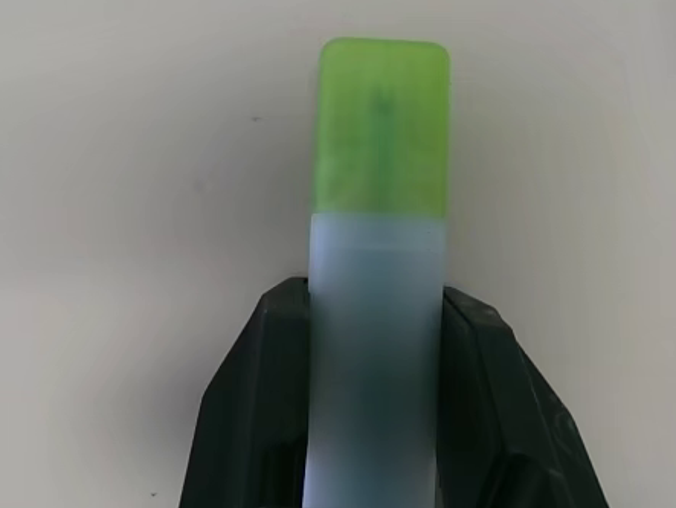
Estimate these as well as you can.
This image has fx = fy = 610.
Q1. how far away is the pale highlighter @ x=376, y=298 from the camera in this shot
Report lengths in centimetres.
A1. Close to 10.6 centimetres.

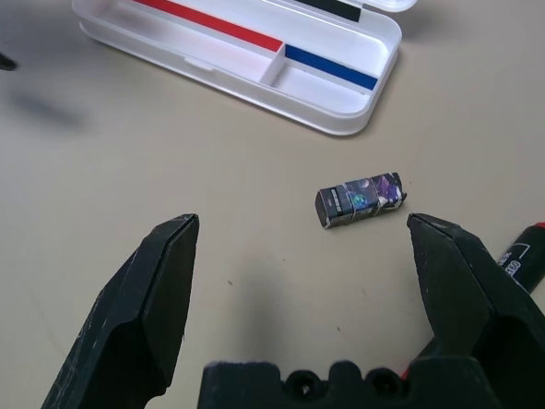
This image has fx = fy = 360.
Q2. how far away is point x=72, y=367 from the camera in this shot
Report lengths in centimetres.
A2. Close to 6.2 centimetres.

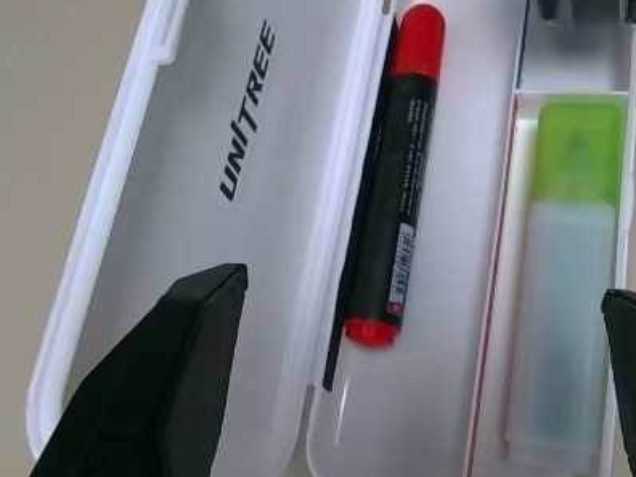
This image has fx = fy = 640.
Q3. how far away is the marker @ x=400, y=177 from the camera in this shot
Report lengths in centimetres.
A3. Close to 20.8 centimetres.

